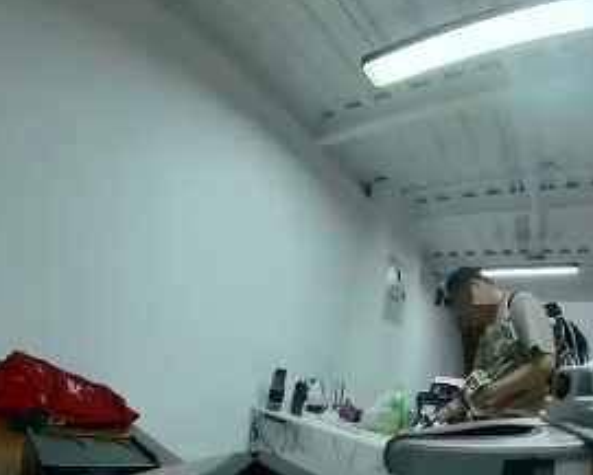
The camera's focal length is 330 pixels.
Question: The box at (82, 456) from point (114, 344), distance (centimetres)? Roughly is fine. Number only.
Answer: 85

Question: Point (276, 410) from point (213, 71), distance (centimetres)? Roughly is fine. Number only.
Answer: 201

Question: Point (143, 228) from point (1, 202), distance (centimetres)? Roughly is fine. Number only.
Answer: 60

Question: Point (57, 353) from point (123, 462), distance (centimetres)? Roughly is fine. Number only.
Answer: 79

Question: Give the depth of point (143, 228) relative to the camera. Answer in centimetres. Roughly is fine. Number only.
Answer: 138

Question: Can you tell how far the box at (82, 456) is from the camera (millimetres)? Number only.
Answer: 425

